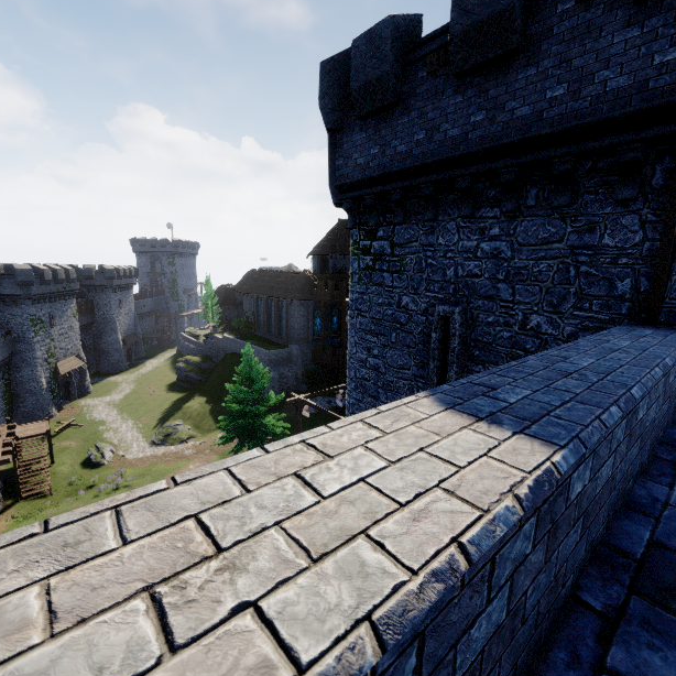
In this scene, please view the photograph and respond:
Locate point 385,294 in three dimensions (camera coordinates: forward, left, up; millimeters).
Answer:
(10511, -1448, 1306)

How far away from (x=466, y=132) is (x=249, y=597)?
895 cm

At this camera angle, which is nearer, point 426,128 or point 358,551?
point 358,551

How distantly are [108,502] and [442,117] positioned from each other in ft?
30.6

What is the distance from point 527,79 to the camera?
6.56m

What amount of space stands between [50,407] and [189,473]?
2047 inches

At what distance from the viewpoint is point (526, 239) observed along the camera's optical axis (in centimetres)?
733

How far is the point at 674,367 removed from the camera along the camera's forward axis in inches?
145

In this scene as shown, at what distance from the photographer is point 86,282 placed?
56.3m

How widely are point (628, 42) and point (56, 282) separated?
52813 millimetres

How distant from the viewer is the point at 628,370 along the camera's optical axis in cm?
306

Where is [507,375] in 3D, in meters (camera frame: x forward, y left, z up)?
(2.82, -1.37, -0.30)

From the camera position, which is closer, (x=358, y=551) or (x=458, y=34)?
(x=358, y=551)

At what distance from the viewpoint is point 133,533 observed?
110 centimetres

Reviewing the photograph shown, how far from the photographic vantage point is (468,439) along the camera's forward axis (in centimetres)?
174

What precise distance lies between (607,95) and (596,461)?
6.70 meters

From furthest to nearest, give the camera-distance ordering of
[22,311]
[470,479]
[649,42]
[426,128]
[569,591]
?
[22,311]
[426,128]
[649,42]
[569,591]
[470,479]

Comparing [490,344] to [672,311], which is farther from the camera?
[490,344]

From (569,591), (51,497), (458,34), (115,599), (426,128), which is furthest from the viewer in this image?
(51,497)

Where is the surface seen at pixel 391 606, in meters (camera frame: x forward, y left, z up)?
(0.88, -0.13, -0.67)

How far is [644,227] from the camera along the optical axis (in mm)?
5880

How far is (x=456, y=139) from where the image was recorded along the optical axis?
25.5ft

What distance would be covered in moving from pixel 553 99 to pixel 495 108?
1091mm
